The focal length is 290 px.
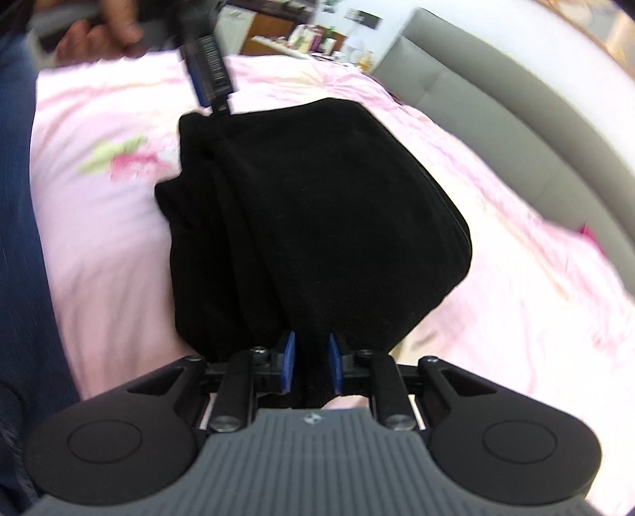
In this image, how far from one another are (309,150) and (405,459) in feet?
0.681

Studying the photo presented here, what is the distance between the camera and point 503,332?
13.77 inches

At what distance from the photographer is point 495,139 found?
87.6 cm

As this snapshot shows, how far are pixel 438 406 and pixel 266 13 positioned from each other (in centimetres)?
197.4

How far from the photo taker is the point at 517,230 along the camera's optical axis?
22.42 inches

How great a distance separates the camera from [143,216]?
0.239 meters

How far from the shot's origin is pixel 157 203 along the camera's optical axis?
247 millimetres

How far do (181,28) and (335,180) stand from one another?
15.5cm

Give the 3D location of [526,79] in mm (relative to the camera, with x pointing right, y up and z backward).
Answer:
(846, 735, -753)

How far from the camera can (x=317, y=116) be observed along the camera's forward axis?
0.235 metres

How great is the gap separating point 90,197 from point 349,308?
268mm

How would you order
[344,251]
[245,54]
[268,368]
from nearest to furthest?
[268,368] < [344,251] < [245,54]

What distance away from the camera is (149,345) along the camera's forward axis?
182mm

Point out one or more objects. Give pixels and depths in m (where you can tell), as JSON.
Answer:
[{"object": "grey padded headboard", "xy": [527, 115], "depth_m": 0.793}, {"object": "dark blue denim leg", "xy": [24, 237]}]

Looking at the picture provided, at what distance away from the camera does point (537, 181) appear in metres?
0.800

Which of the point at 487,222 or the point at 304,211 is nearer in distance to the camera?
the point at 304,211

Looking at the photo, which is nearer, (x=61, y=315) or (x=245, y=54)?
(x=61, y=315)

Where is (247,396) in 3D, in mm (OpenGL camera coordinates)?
(-17, -33, -68)
